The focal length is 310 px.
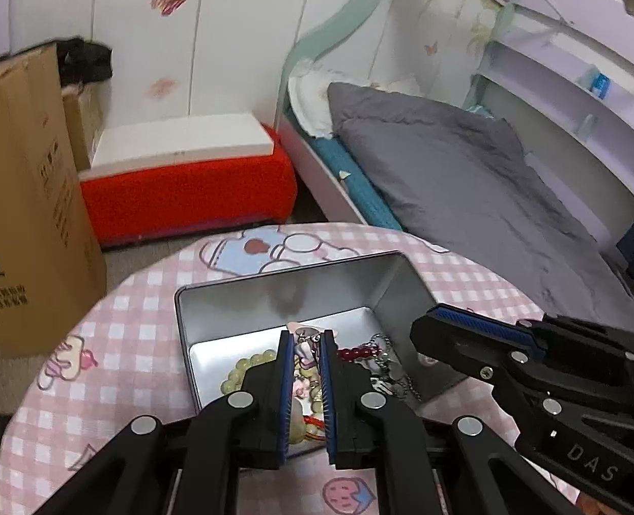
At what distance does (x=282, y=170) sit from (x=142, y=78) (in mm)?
663

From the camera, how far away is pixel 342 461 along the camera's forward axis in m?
0.066

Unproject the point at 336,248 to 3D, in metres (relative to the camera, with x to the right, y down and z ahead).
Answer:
(0.017, -0.008, 0.281)

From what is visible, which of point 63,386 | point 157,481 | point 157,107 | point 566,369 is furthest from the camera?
point 157,107

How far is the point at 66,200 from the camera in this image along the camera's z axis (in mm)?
606

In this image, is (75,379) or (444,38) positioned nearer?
(75,379)

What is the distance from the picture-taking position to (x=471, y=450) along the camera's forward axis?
57 millimetres

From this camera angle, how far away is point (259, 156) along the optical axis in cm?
103.6

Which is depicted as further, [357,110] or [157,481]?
[357,110]

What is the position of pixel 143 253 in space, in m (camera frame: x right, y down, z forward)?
(-0.648, -0.018, 1.057)

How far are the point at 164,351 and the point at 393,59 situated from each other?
60.08 inches

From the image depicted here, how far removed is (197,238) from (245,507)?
3.693 ft

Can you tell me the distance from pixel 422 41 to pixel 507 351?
5.284 ft

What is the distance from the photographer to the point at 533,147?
4.327 feet

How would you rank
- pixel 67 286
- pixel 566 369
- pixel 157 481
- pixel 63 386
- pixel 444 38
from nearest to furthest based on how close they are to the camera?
pixel 157 481 → pixel 566 369 → pixel 63 386 → pixel 67 286 → pixel 444 38

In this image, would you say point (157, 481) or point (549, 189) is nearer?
point (157, 481)

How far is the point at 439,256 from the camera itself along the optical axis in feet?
1.035

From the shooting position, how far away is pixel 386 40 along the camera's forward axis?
45.63 inches

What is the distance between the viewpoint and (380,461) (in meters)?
0.062

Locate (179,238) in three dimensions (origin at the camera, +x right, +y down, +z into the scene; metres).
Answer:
(-0.531, -0.073, 1.143)

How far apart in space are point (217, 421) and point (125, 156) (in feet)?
3.405

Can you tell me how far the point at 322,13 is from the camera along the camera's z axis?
0.980m

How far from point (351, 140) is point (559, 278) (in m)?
0.775
